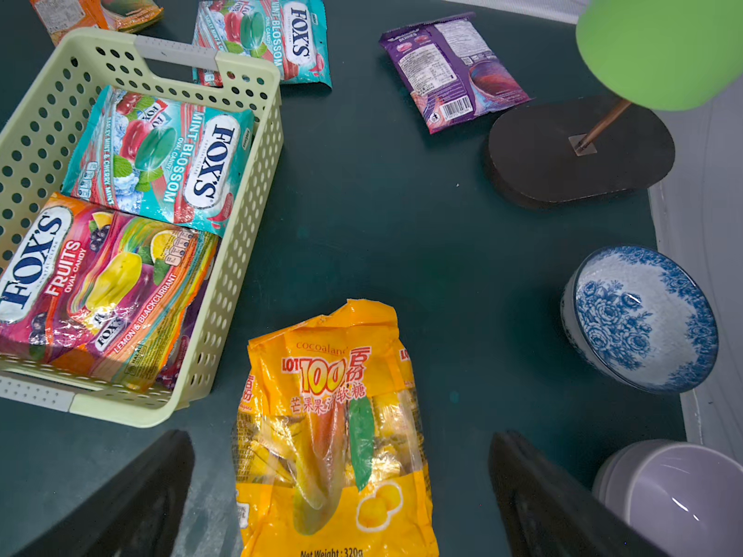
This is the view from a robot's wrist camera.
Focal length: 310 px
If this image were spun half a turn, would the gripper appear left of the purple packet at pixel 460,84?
No.
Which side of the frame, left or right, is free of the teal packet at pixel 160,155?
Right.
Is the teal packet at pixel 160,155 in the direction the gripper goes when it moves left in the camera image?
Yes.
